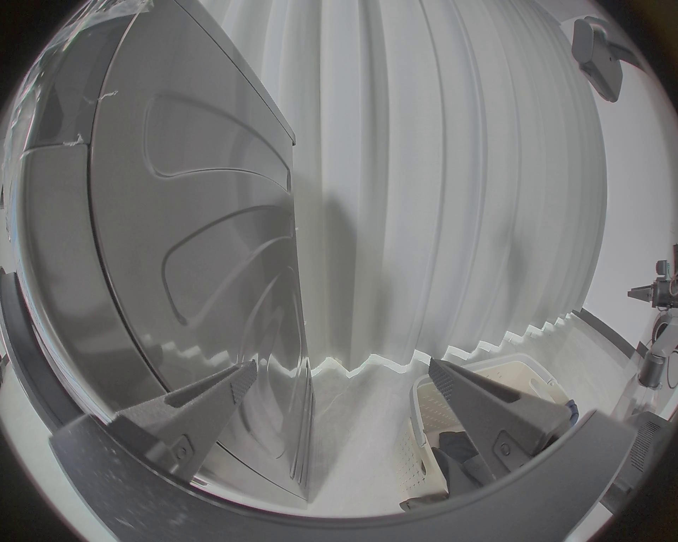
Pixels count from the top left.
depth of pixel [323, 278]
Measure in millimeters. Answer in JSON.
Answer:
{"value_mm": 648}
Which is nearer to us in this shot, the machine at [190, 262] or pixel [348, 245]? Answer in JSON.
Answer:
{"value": "machine at [190, 262]"}
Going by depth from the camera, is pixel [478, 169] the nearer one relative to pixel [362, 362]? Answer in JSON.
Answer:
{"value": true}
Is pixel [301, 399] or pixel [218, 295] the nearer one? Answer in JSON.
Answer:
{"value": "pixel [218, 295]"}
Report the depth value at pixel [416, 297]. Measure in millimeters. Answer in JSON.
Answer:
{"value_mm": 624}
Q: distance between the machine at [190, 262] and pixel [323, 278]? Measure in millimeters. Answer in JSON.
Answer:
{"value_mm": 562}
